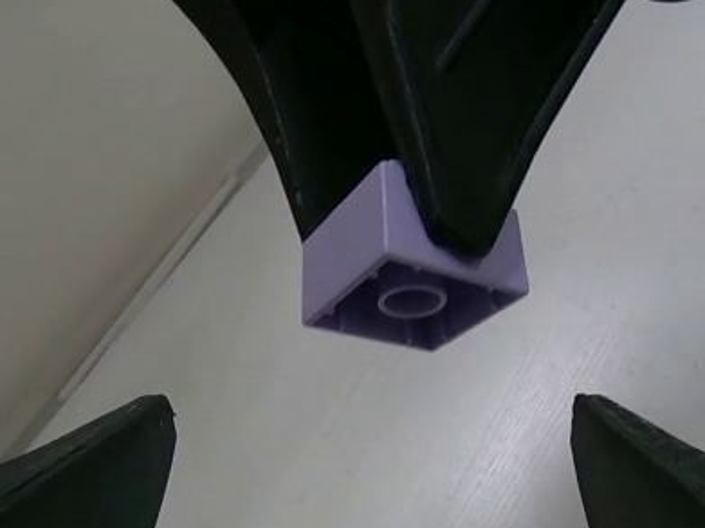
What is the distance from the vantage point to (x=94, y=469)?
0.11 metres

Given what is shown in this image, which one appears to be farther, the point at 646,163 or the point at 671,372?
the point at 646,163

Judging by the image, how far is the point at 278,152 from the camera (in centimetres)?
16.1

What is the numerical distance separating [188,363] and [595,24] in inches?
17.10

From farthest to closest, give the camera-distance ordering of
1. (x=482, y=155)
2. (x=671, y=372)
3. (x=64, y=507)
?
(x=671, y=372) → (x=482, y=155) → (x=64, y=507)

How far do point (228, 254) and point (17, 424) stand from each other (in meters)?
0.21

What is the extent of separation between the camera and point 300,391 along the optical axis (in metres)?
0.48

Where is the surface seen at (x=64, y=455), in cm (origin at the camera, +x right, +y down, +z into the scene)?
(-4.4, 2.9, 10.8)

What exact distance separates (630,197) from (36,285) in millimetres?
438

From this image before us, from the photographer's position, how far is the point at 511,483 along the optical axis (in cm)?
40.2

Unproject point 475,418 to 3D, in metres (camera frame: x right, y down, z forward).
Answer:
(0.077, 0.097, 0.433)

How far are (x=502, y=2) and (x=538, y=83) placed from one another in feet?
0.06

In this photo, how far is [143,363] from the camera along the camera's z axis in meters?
0.54

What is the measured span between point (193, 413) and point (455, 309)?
1.305ft

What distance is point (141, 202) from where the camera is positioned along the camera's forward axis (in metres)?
0.59

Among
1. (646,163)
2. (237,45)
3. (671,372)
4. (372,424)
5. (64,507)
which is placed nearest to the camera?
(64,507)

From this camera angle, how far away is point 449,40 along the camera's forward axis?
0.13 m

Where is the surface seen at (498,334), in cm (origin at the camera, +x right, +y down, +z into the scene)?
(9.8, 4.7, 46.6)

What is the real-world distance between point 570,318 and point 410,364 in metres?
0.11

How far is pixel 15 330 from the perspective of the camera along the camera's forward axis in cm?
53.0

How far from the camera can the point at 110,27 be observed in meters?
0.52

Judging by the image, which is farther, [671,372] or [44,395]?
[44,395]
